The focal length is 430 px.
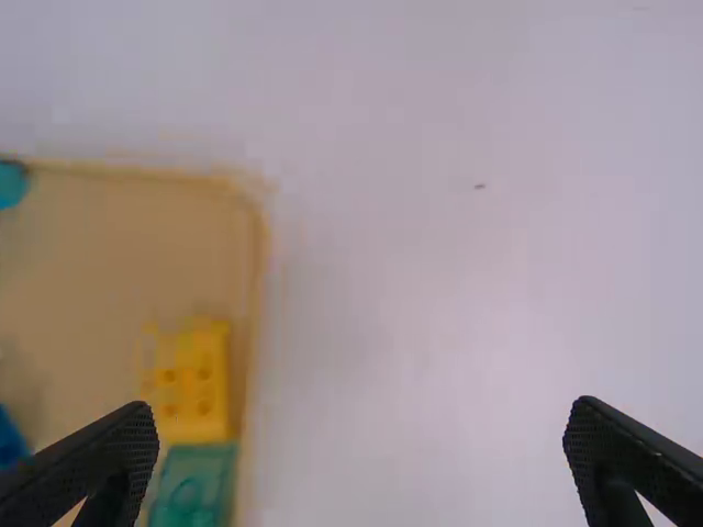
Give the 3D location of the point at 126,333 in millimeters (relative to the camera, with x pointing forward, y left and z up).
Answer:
(227, 125, -35)

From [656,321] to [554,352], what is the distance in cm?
7.0

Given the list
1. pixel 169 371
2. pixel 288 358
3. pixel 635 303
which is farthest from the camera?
pixel 635 303

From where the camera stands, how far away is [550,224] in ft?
0.849

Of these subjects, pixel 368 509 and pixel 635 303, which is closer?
pixel 368 509

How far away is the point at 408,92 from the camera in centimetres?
25.3

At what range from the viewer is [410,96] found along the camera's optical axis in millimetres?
253

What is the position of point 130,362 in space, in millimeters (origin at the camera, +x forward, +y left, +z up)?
(227, 123, -51)

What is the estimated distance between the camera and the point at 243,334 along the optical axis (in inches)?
9.23

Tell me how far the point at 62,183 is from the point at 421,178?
0.197 metres

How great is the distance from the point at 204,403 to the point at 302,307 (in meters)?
0.069

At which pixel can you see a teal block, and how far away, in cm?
(192,483), 21.0 cm

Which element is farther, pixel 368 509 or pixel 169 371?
pixel 368 509

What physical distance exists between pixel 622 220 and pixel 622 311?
5.6 cm

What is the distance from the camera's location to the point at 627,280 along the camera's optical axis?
262 millimetres

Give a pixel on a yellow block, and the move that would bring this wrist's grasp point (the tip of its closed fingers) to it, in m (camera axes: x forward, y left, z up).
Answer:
[199,379], offset (0.117, 0.081, -0.021)

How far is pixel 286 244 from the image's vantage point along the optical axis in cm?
24.1

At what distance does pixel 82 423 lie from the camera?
0.222 meters

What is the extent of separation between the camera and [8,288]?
0.222 metres
